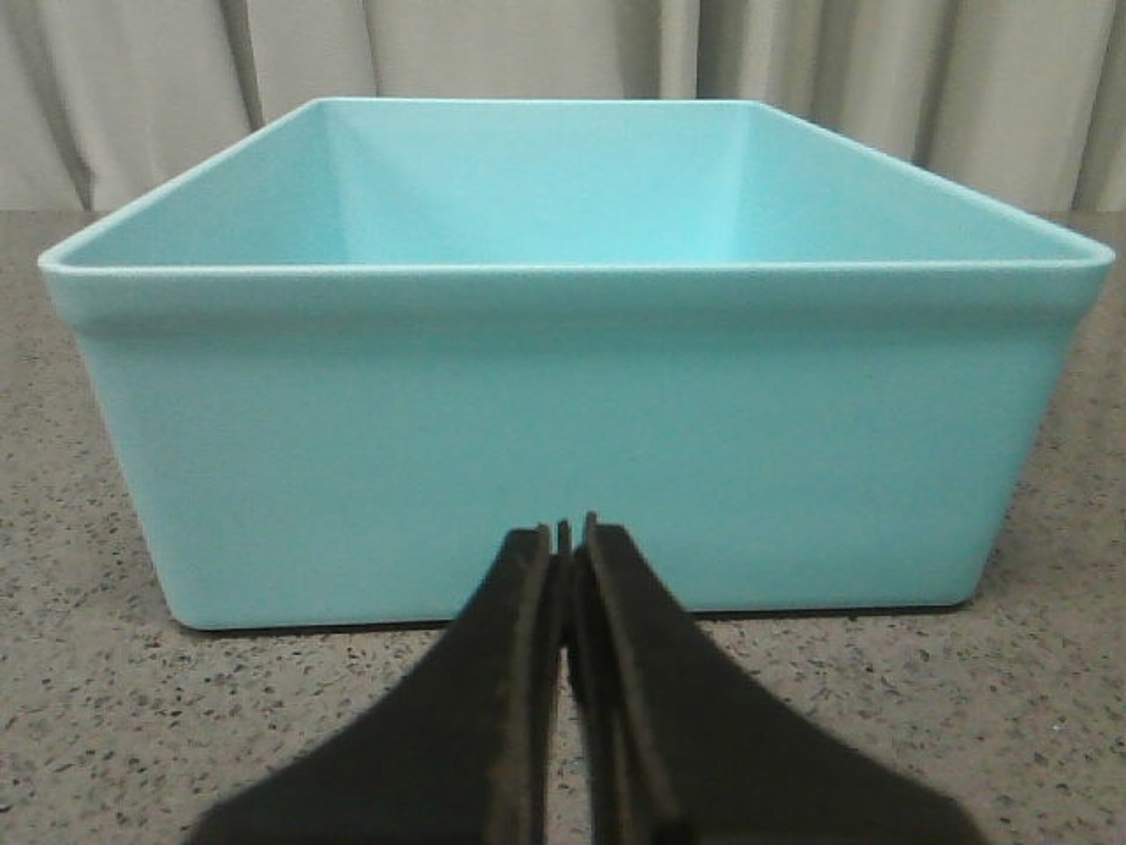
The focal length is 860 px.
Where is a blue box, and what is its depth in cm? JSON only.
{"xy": [579, 425], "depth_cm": 20.2}
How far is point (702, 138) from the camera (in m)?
0.48
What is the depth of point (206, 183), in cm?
27.7
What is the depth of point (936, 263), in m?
0.19
